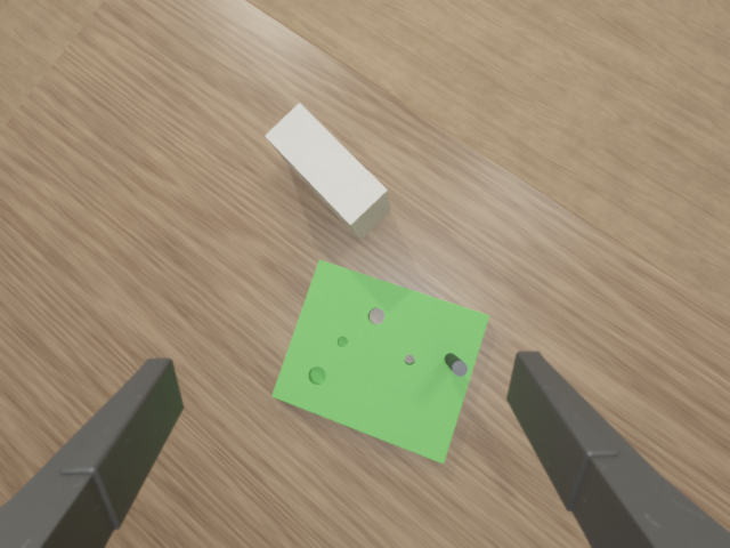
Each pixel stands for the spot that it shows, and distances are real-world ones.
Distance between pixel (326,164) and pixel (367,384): 5.7 inches
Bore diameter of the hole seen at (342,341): 0.3 inches
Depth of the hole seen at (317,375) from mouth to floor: 0.3 inches
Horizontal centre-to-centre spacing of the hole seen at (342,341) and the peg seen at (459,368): 2.9 inches
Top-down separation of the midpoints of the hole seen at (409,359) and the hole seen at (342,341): 1.8 inches
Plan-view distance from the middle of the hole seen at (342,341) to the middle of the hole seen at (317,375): 1.1 inches
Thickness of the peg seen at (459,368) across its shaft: 0.3 inches
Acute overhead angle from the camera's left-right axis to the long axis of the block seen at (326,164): 47 deg
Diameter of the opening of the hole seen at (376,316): 0.4 inches
